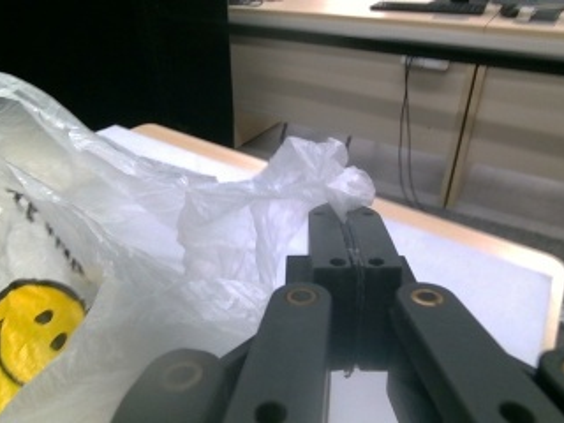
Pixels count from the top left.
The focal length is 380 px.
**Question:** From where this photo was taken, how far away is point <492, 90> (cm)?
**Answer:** Around 130.5 centimeters.

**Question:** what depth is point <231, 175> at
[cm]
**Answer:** Around 60.2 centimeters.

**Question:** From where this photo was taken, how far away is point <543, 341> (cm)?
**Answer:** Around 32.4 centimeters.

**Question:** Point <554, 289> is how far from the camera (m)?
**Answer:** Around 0.376 meters.

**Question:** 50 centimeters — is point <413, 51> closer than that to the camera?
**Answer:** Nope.

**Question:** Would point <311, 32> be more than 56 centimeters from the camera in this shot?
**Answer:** Yep.

